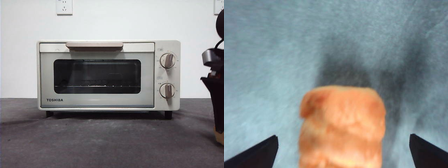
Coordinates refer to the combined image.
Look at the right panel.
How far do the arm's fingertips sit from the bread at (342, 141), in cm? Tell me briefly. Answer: Measured at the fingertips, my distance to the bread at (342, 141) is 2.4 cm.
